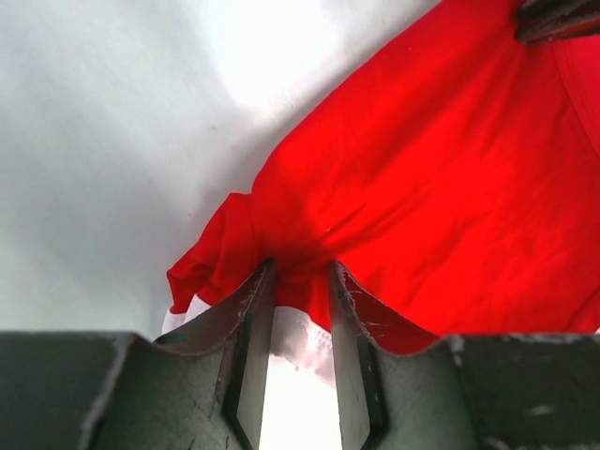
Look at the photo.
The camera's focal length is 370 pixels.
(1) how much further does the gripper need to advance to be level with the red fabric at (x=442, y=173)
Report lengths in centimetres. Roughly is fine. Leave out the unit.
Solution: 4
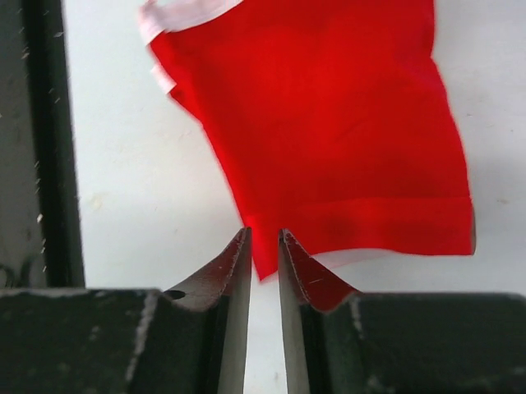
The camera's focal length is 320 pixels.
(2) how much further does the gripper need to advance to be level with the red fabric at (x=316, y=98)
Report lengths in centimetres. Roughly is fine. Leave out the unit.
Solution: 11
